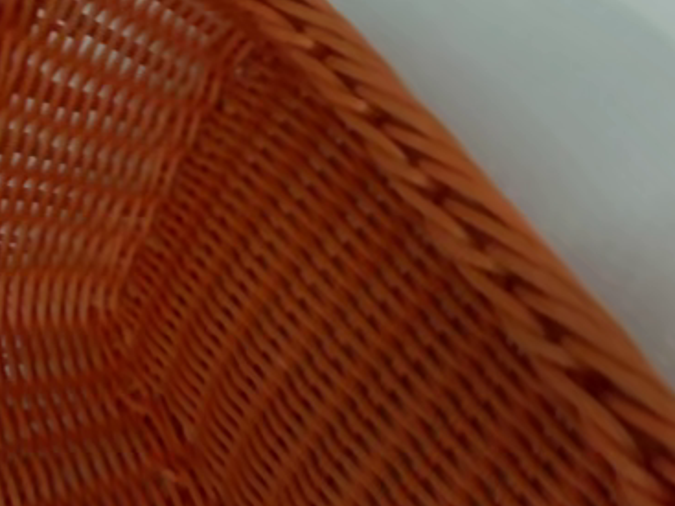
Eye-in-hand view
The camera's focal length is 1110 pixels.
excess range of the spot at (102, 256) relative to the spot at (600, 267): 11.7 cm.
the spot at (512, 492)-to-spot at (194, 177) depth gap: 9.7 cm.
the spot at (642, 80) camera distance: 31.0 cm.
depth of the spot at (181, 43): 38.5 cm.
